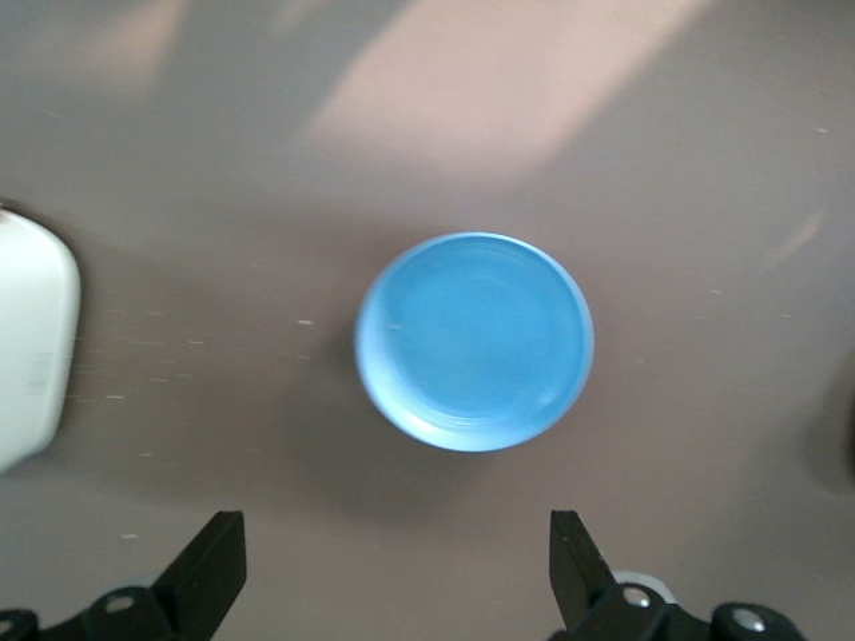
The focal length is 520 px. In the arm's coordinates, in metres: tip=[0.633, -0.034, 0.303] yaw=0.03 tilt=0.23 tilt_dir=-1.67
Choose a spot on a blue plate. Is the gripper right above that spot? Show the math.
Blue plate: pixel (474, 341)
Spot straight below the gripper: (429, 290)
Gap right in the picture: about 0.040 m
Gap up in the picture: about -0.047 m
Picture right, in the arm's axes = (cos(yaw), sin(yaw)) = (cos(0.03), sin(0.03)) = (1.000, 0.030)
Picture up, in the arm's axes = (-sin(yaw), cos(yaw)) = (-0.030, 1.000)
Move = gap right * picture right + gap up * picture up = 0.040 * (1.000, 0.030) + (-0.047) * (-0.030, 1.000) = (0.041, -0.046) m
Target = tip + move = (0.633, -0.034) + (0.041, -0.046) = (0.674, -0.080) m
Distance to move = sqrt(0.041^2 + (-0.046)^2) = 0.062 m
Lined up (within 0.02 m)? 0.062 >= 0.02, so no
